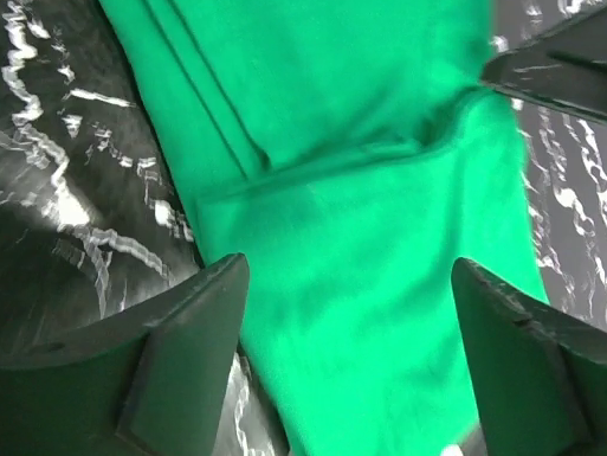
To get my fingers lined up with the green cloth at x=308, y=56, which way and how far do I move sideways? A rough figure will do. 2cm left to line up with the green cloth.
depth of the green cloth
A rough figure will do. Around 20cm.
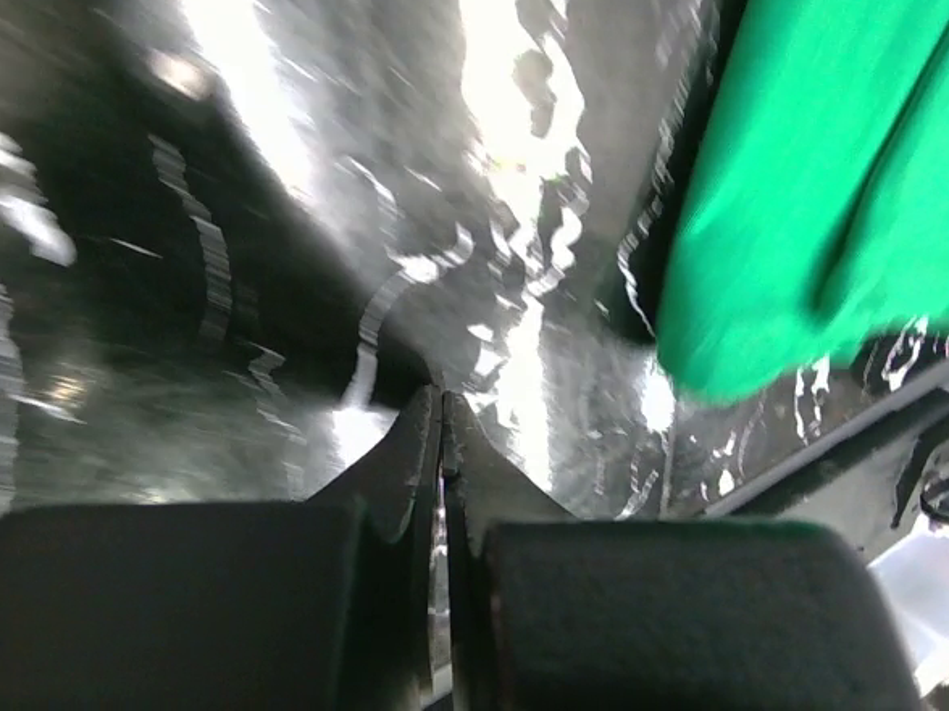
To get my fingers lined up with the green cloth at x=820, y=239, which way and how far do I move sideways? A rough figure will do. 11cm right to line up with the green cloth.
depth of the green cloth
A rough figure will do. Around 19cm.
